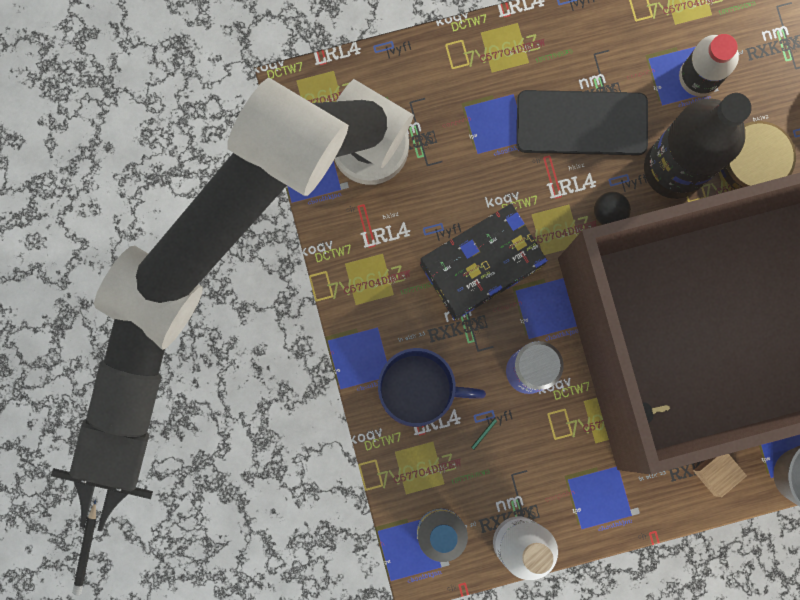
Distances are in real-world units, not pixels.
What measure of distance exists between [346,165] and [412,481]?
380 millimetres

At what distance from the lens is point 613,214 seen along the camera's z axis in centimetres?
161.4

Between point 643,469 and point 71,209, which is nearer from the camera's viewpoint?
point 643,469

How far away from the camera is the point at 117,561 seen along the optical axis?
88.59 inches

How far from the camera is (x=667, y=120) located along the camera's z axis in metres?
1.668

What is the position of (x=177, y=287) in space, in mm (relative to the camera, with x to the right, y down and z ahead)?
(-204, -11, 1267)

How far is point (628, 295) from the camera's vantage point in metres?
1.643

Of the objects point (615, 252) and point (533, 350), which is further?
point (615, 252)

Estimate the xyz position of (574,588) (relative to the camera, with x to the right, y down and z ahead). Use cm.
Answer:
(28.4, 46.9, 224.7)

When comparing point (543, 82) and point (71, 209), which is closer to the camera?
point (543, 82)

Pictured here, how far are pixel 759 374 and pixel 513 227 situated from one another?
1.128 feet

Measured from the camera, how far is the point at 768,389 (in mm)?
1632

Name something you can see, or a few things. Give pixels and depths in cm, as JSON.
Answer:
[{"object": "block", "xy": [720, 474], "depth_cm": 158.7}, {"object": "can", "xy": [534, 367], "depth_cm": 150.3}]

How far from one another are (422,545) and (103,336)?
0.939 meters

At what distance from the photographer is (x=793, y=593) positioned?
2247 millimetres

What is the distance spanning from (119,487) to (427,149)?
57.8cm

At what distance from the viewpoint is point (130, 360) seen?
130.0cm

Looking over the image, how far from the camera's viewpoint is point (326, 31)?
7.680 ft
